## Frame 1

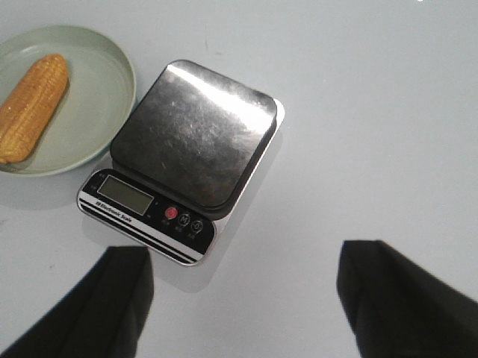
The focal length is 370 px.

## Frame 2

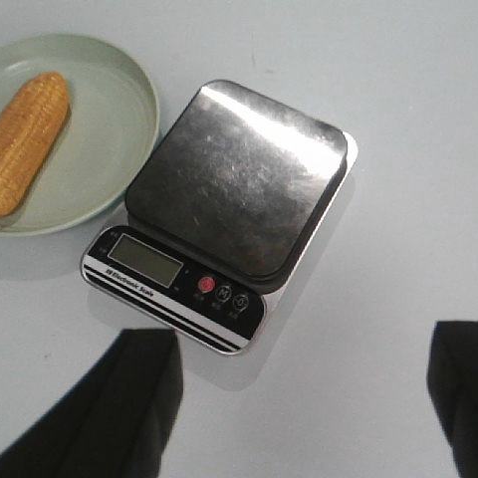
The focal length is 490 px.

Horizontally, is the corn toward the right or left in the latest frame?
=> left
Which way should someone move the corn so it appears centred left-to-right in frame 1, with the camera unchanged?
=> right
